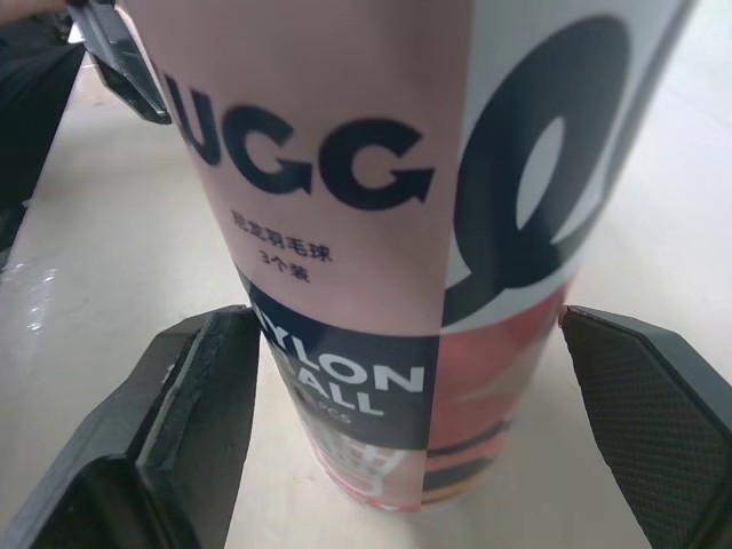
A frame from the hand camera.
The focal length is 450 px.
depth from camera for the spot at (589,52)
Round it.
4 cm.
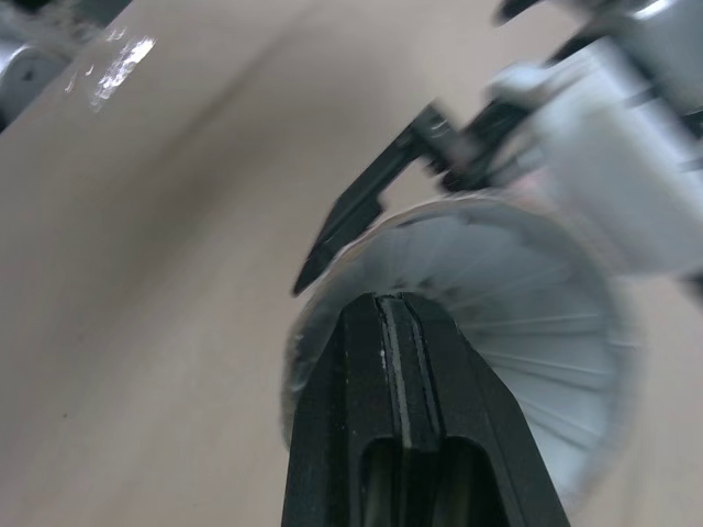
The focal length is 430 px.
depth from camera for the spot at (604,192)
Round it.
10 cm.
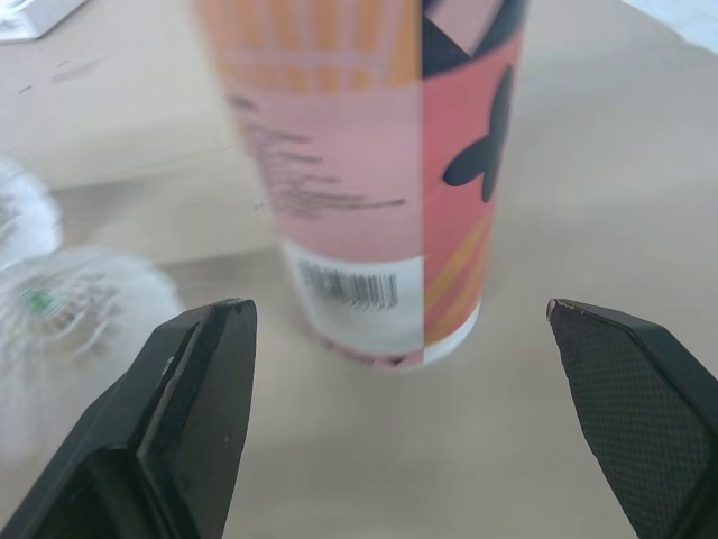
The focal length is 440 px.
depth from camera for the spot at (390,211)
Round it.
8 cm.
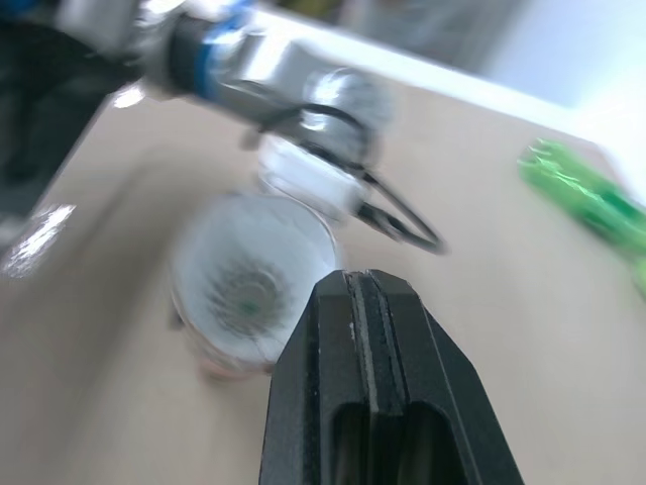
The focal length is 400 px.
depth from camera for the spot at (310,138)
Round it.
24 cm.
